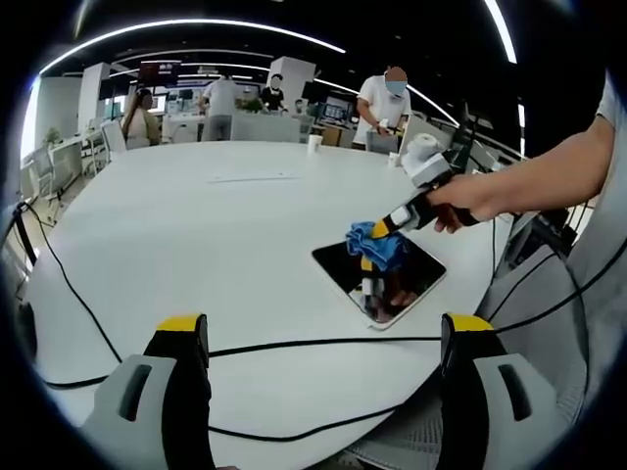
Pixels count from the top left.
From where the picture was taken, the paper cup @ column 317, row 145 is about 103.1 cm away.
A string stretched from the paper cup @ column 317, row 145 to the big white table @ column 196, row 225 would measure 86.0 cm.
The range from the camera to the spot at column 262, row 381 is 15.3 cm.
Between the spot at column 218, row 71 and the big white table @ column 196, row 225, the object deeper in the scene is the spot at column 218, row 71.
